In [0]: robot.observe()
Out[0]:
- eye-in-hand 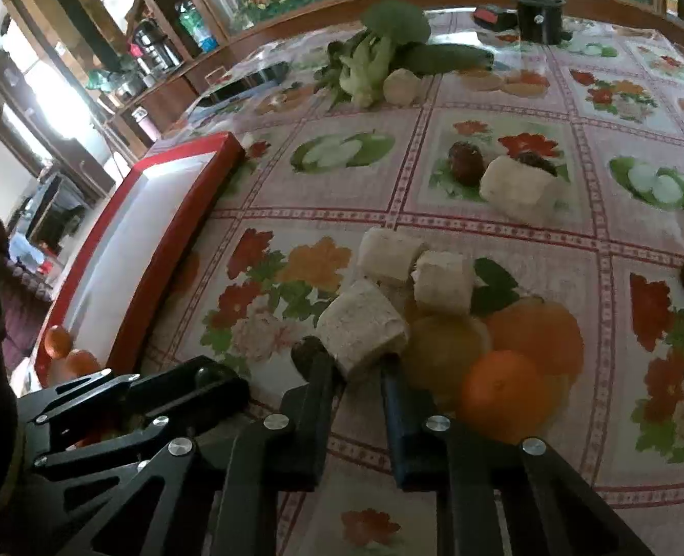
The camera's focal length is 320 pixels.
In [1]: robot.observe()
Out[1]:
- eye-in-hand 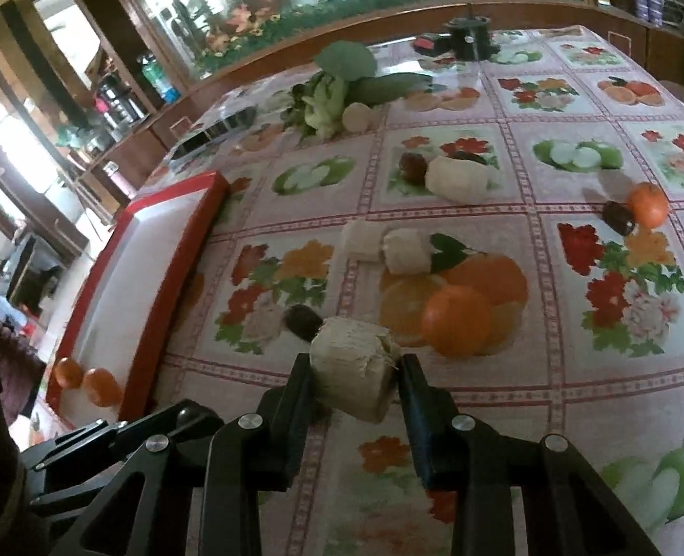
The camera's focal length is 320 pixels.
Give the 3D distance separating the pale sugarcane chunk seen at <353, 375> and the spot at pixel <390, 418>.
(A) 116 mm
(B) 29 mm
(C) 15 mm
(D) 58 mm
(D)

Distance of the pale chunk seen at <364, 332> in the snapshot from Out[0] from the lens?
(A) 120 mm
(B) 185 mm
(A)

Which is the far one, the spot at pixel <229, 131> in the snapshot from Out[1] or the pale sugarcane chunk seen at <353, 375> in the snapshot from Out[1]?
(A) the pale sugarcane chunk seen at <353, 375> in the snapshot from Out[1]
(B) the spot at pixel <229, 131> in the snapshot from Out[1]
(B)

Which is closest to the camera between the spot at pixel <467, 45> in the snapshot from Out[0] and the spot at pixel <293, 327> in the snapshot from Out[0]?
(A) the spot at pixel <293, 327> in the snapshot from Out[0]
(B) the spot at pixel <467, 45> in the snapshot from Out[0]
(A)

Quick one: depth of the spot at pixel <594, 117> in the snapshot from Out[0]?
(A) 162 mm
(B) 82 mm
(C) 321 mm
(A)

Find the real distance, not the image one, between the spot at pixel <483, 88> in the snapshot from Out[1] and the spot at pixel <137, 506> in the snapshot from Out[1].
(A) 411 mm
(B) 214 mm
(A)

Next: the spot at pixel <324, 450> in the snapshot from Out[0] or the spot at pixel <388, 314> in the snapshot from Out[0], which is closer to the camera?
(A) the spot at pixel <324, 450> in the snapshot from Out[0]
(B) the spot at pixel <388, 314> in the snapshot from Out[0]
(A)

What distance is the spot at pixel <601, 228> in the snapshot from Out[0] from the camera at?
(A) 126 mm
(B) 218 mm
(A)

